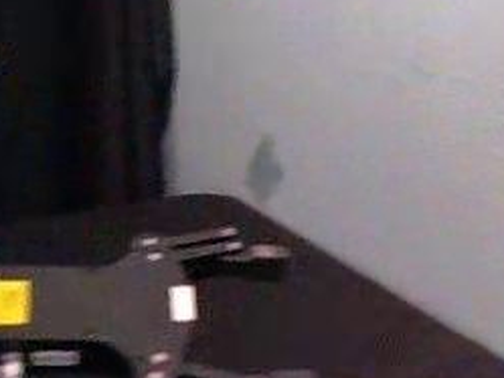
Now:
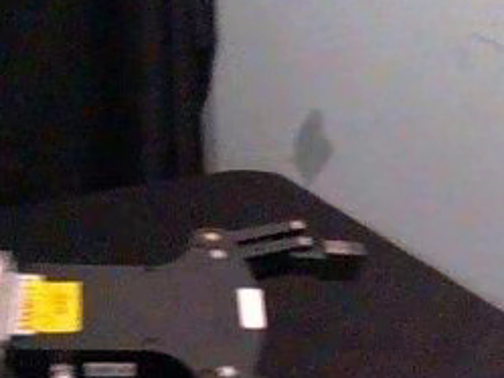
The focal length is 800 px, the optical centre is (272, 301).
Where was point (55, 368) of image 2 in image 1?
[5, 356]
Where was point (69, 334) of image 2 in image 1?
[18, 326]
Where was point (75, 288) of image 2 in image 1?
[24, 285]
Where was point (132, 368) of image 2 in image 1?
[75, 356]
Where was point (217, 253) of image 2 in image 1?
[155, 256]
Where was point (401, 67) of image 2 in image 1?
[342, 95]
